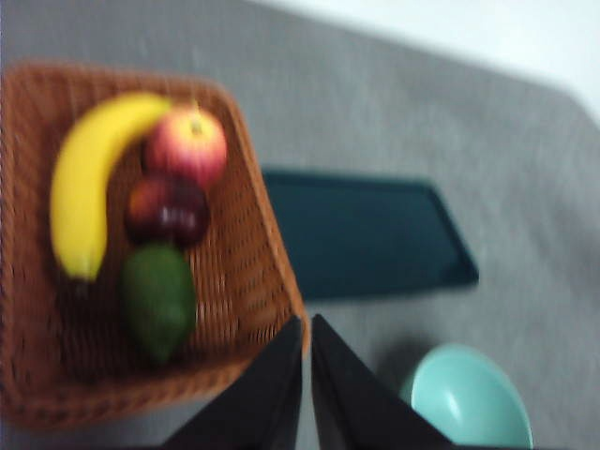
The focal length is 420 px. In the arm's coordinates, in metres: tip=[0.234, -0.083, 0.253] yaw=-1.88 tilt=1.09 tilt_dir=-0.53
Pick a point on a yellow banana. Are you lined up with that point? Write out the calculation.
Yellow banana: pixel (87, 179)
Where the gripper would land, going straight down: below the picture
Error right in the picture ≈ -0.111 m
Error up in the picture ≈ 0.177 m
Picture right, in the arm's axes = (cos(yaw), sin(yaw)) = (cos(-1.88), sin(-1.88)) = (-0.304, -0.953)
Picture up, in the arm's axes = (-sin(yaw), cos(yaw)) = (0.953, -0.304)
Move = error right × picture right + error up × picture up = -0.111 × (-0.304, -0.953) + 0.177 × (0.953, -0.304) = (0.202, 0.052) m
Target = tip + move = (0.234, -0.083) + (0.202, 0.052) = (0.436, -0.031) m
Distance to move = √(0.202² + 0.052²) = 0.209 m
Lined up (within 0.02 m)? 0.209 ≥ 0.02, so no
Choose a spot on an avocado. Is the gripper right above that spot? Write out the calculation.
Avocado: pixel (157, 298)
Where the gripper would land, going straight down: below the picture
Error right in the picture ≈ -0.041 m
Error up in the picture ≈ 0.090 m
Picture right, in the arm's axes = (cos(yaw), sin(yaw)) = (cos(-1.88), sin(-1.88)) = (-0.304, -0.953)
Picture up, in the arm's axes = (-sin(yaw), cos(yaw)) = (0.953, -0.304)
Move = error right × picture right + error up × picture up = -0.041 × (-0.304, -0.953) + 0.090 × (0.953, -0.304) = (0.098, 0.012) m
Target = tip + move = (0.234, -0.083) + (0.098, 0.012) = (0.332, -0.071) m
Distance to move = √(0.098² + 0.012²) = 0.099 m
Lined up (within 0.02 m)? 0.099 ≥ 0.02, so no
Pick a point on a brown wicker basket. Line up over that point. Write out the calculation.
Brown wicker basket: pixel (251, 226)
Where the gripper would land, going straight down: below the picture
Error right in the picture ≈ 0.020 m
Error up in the picture ≈ 0.178 m
Picture right, in the arm's axes = (cos(yaw), sin(yaw)) = (cos(-1.88), sin(-1.88)) = (-0.304, -0.953)
Picture up, in the arm's axes = (-sin(yaw), cos(yaw)) = (0.953, -0.304)
Move = error right × picture right + error up × picture up = 0.020 × (-0.304, -0.953) + 0.178 × (0.953, -0.304) = (0.164, -0.073) m
Target = tip + move = (0.234, -0.083) + (0.164, -0.073) = (0.398, -0.156) m
Distance to move = √(0.164² + (-0.073)²) = 0.180 m
Lined up before moving (within 0.02 m)? 0.180 ≥ 0.02, so no
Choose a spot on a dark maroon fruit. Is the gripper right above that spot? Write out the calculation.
Dark maroon fruit: pixel (167, 211)
Where the gripper would land, going straight down: below the picture
Error right in the picture ≈ -0.050 m
Error up in the picture ≈ 0.160 m
Picture right, in the arm's axes = (cos(yaw), sin(yaw)) = (cos(-1.88), sin(-1.88)) = (-0.304, -0.953)
Picture up, in the arm's axes = (-sin(yaw), cos(yaw)) = (0.953, -0.304)
Move = error right × picture right + error up × picture up = -0.050 × (-0.304, -0.953) + 0.160 × (0.953, -0.304) = (0.168, -0.001) m
Target = tip + move = (0.234, -0.083) + (0.168, -0.001) = (0.402, -0.084) m
Distance to move = √(0.168² + (-0.001)²) = 0.168 m
Lined up (within 0.02 m)? 0.168 ≥ 0.02, so no
